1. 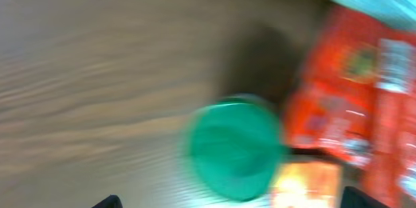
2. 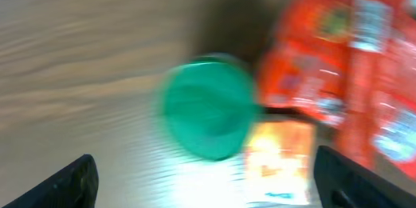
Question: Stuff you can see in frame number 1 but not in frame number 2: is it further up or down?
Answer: up

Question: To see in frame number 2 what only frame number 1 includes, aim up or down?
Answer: up

